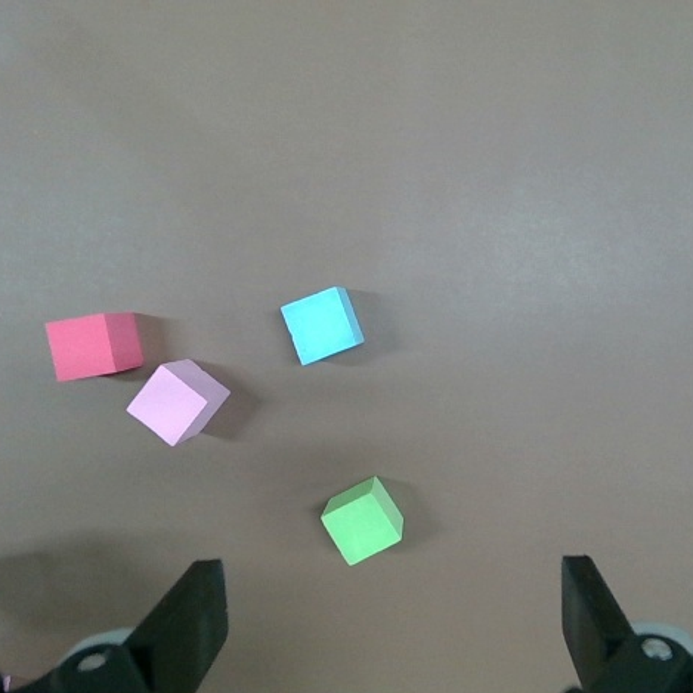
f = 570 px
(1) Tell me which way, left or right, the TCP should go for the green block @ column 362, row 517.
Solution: left
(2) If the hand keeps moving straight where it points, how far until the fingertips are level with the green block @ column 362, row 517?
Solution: 395 millimeters
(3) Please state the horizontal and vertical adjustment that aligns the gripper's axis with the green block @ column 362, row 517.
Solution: left 56 millimeters / down 148 millimeters
